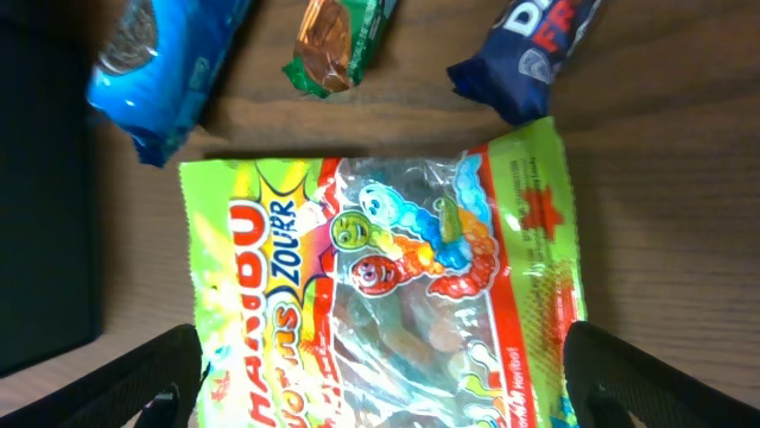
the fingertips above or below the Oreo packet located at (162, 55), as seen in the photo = below
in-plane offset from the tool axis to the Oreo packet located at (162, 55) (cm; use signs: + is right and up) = -8.7, 6.5
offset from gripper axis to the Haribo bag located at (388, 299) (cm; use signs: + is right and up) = 0.5, -2.2
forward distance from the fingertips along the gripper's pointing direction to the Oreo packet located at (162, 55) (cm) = 9.4
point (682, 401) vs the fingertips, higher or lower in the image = lower
